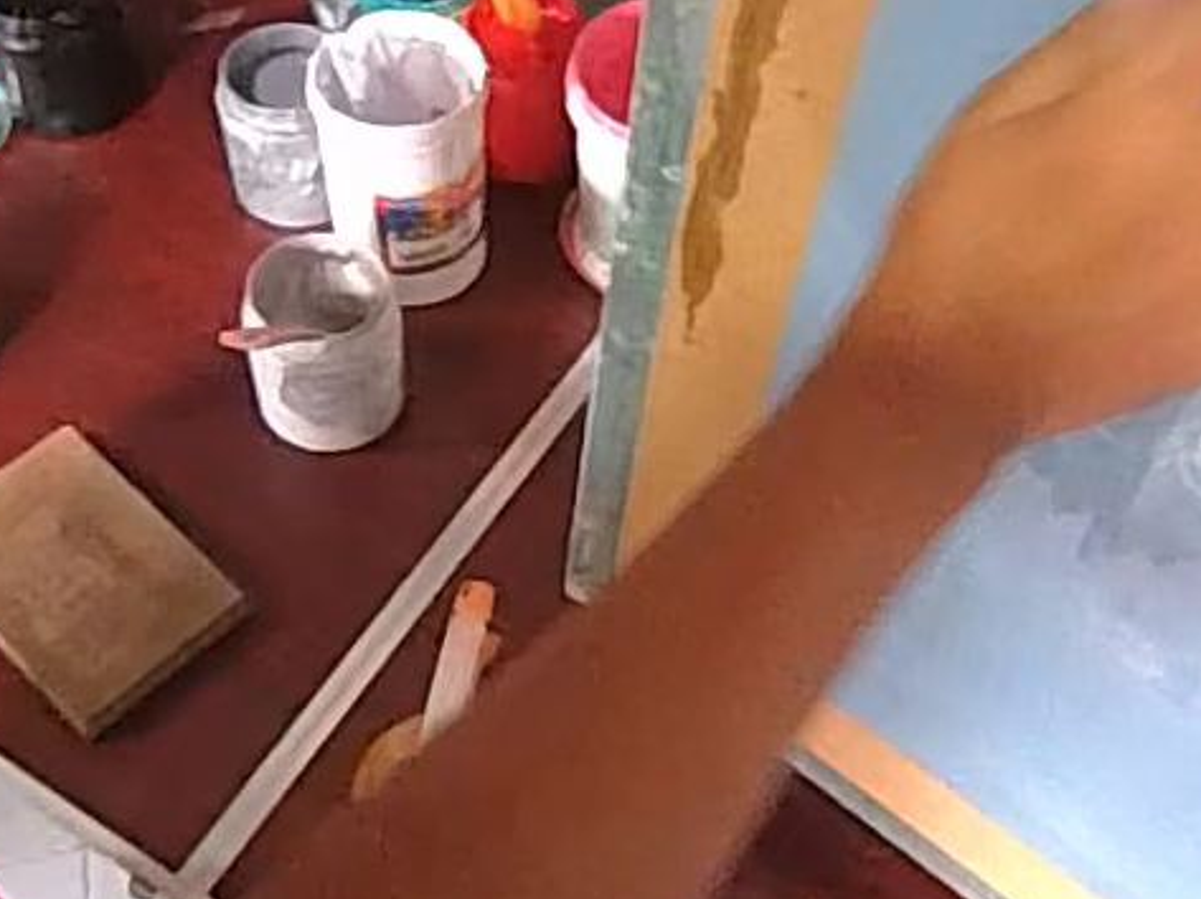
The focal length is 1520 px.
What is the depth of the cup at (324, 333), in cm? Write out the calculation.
Edge pixels: (313, 235), (313, 455)
Physical span ≈ 12.3 cm
Apparent span = 455 − 235 = 220 px
Depth = focal length × physical span / apparent span = 1520 × 12.3 / 220 = 85.0 cm
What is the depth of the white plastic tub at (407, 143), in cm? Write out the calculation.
Edge pixels: (409, 11), (407, 309)
Physical span ≈ 17.5 cm
Apparent span = √((409 − 407)² + (309 − 11)²) = 298 px
Depth = focal length × physical span / apparent span = 1520 × 17.5 / 298 = 89.3 cm
